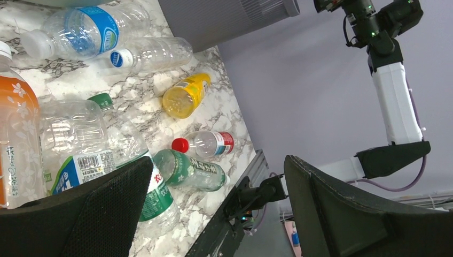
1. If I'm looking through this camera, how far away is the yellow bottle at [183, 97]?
~18.5 inches
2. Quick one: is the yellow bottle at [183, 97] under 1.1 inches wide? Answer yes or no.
No
